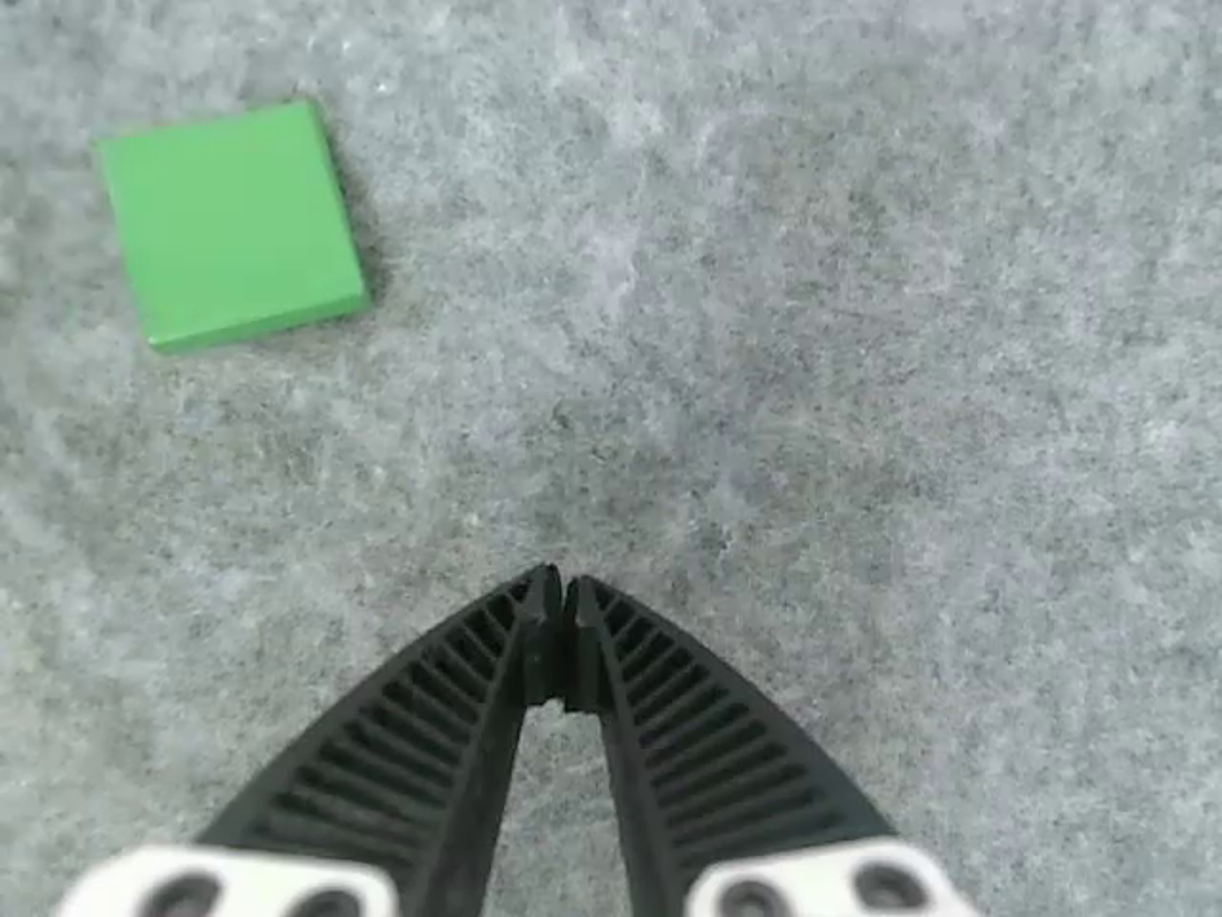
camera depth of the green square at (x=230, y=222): 14.2 centimeters.
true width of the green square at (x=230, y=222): 3.6 centimeters.
